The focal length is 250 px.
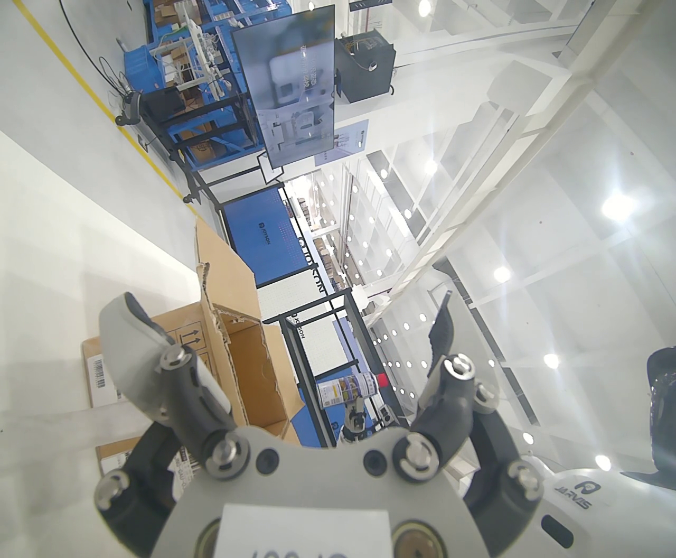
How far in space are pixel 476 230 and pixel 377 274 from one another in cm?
231.6

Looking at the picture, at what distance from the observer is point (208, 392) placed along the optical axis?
0.250ft

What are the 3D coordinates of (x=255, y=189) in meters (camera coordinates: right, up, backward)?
(-1.062, 1.469, -3.941)

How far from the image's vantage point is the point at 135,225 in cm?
168.0

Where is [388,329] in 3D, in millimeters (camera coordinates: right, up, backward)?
(1689, -1173, -6460)

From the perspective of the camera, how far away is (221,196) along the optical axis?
383.7 centimetres

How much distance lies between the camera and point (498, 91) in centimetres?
361.4

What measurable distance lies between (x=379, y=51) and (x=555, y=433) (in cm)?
668.5

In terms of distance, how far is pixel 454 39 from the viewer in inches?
128.06

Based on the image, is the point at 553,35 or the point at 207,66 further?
the point at 553,35

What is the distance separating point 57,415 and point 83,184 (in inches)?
63.79

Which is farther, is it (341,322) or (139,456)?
(341,322)

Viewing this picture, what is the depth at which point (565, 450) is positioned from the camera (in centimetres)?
404.2

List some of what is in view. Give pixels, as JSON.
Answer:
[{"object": "box", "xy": [237, 360]}]

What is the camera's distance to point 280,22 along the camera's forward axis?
173.3 centimetres

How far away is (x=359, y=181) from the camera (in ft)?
18.148

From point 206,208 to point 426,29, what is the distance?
4.264m

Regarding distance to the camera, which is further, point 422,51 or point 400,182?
point 400,182
